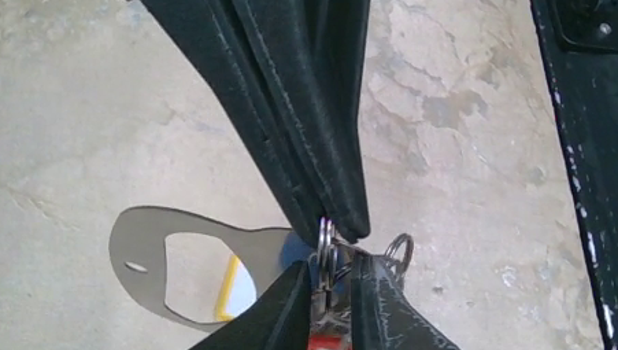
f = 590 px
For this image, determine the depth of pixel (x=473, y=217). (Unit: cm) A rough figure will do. 35 centimeters
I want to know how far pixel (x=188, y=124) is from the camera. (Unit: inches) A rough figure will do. 14 inches
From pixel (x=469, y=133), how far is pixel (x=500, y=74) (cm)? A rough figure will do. 6 centimeters
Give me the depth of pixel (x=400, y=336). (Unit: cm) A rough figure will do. 9 centimeters
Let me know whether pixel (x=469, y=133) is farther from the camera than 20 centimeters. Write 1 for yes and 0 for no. 1
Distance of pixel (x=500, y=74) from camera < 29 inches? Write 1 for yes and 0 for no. 1
